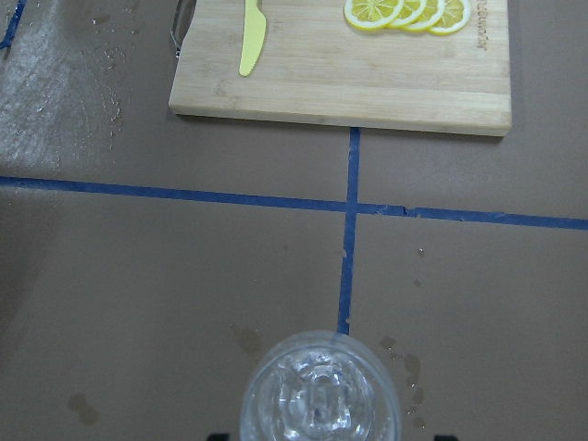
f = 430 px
Is pixel (188, 138) or is pixel (240, 342) the farther one from the camera? Pixel (188, 138)
